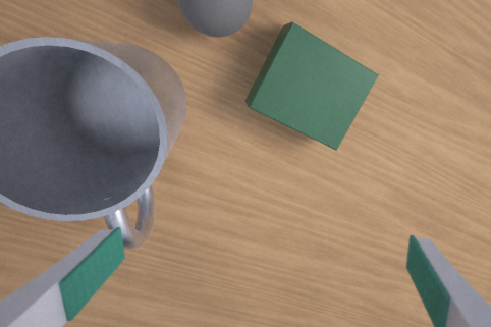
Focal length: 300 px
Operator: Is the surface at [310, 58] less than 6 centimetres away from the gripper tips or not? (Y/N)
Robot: N
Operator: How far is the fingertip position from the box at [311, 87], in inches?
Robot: 5.2 inches
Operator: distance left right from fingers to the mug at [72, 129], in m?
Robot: Left by 0.136 metres
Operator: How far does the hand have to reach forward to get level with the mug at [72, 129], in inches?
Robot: 4.3 inches
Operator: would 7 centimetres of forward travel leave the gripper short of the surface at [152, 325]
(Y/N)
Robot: Y
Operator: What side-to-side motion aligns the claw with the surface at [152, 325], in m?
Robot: Left by 0.110 metres
